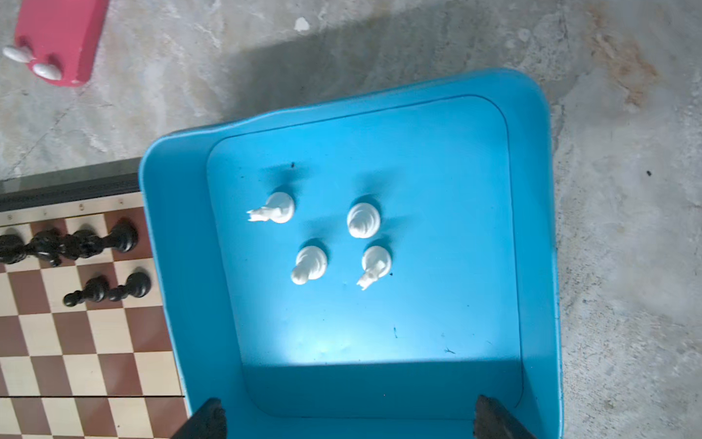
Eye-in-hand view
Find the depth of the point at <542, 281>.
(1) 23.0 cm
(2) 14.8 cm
2
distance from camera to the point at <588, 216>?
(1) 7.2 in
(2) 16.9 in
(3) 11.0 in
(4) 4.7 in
1
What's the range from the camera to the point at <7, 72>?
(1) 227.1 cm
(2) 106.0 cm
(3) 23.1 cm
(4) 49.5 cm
3
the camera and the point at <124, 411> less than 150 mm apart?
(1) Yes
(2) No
2
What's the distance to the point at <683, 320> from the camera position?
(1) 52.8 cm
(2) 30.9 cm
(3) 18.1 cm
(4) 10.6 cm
3
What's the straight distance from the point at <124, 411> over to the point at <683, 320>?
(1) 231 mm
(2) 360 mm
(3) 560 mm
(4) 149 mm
2
